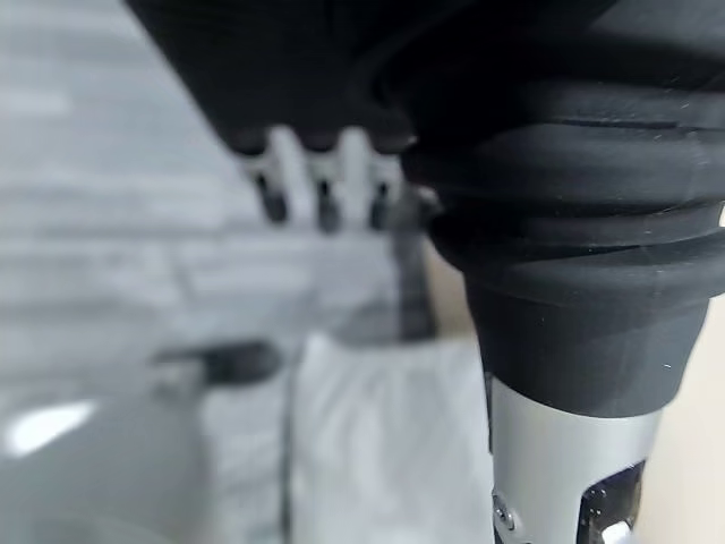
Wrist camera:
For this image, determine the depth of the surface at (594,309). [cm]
about 8.1 centimetres
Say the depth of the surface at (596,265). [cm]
about 7.7 centimetres
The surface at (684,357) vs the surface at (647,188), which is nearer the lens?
the surface at (647,188)
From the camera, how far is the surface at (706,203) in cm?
about 9.6 centimetres
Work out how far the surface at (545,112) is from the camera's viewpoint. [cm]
about 7.0 centimetres
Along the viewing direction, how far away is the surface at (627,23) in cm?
about 8.1 centimetres
